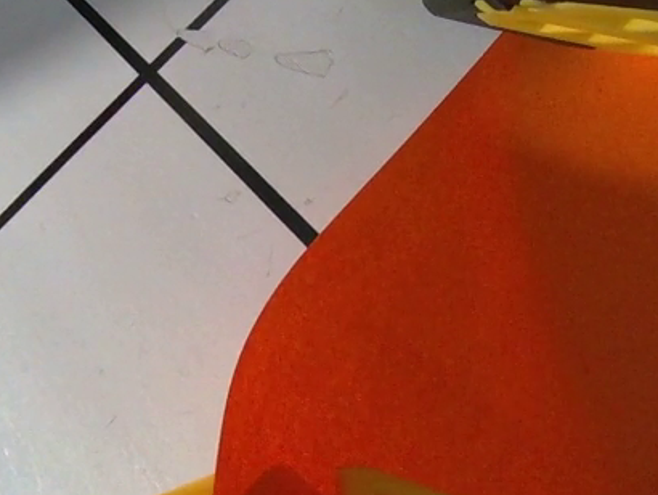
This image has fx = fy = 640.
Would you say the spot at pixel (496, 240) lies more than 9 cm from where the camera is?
yep
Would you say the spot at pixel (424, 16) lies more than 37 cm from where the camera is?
nope
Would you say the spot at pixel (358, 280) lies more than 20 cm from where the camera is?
nope
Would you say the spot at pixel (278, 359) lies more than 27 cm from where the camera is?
nope
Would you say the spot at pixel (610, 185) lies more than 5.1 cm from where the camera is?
yep
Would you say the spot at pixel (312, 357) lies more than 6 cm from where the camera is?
yep
